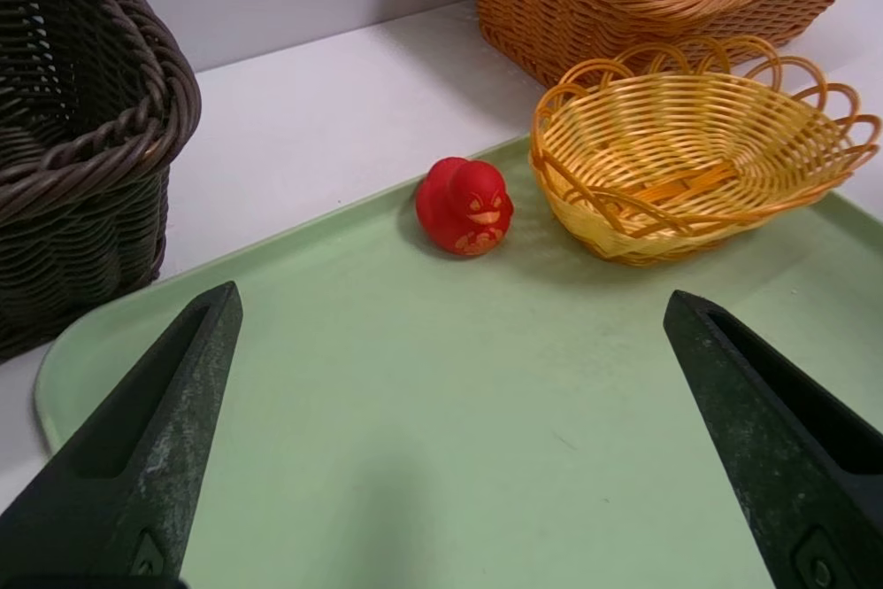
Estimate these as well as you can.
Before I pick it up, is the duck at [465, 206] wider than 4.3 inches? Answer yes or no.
No
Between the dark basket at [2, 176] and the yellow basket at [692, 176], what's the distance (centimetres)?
I'd say 30.4 centimetres.
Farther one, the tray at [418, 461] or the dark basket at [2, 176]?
The tray is deeper.
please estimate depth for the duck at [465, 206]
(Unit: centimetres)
Depth: 25.5 centimetres.
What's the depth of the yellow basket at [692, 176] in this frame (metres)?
Depth: 0.303 metres.
